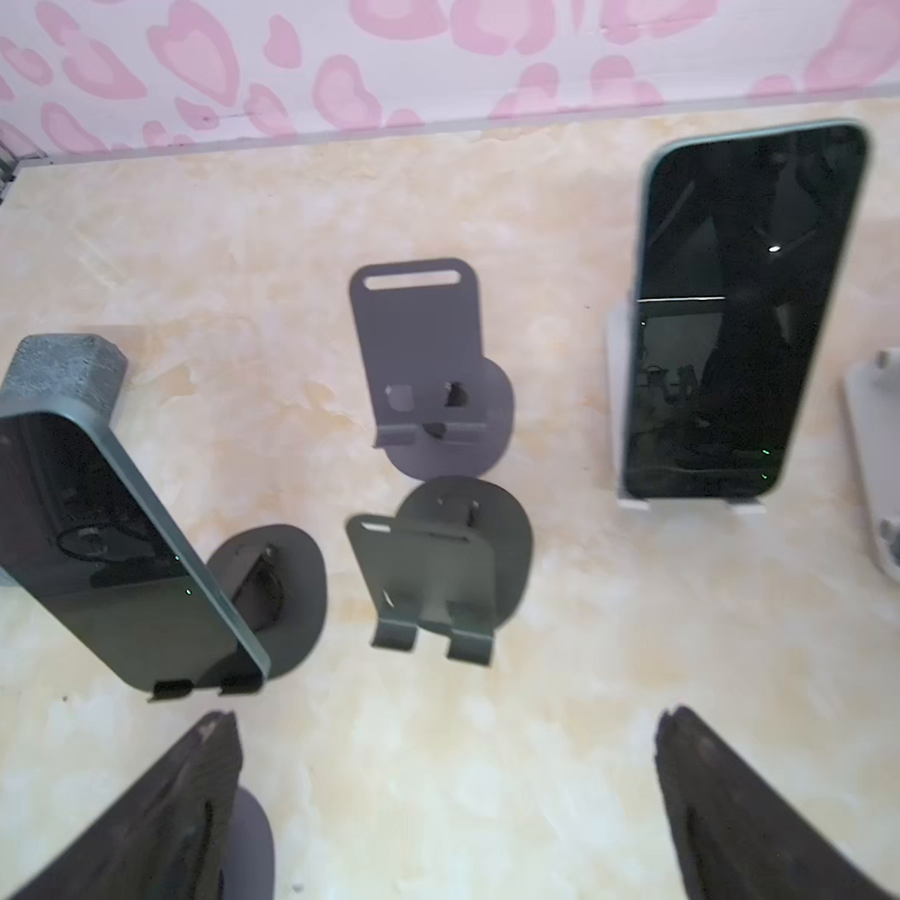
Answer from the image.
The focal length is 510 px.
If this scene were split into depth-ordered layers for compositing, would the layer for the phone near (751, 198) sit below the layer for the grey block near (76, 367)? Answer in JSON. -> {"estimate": "no"}
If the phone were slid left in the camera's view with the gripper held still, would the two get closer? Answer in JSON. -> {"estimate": "yes"}
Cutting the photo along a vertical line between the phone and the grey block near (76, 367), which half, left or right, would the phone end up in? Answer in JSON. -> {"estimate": "right"}
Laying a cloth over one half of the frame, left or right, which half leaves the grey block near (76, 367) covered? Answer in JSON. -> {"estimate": "left"}
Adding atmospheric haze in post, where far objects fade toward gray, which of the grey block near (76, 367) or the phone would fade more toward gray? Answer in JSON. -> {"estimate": "the grey block"}
